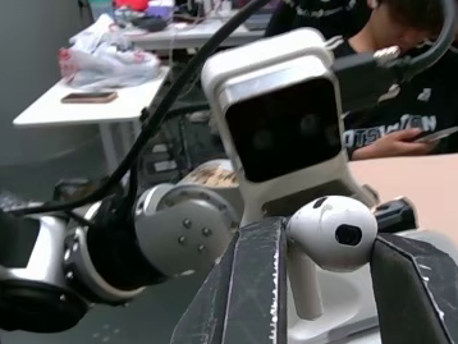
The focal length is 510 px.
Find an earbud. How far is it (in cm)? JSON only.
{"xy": [333, 229], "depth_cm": 9.9}
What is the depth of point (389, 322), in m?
0.085
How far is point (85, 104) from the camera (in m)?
1.371
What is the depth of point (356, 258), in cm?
9.9
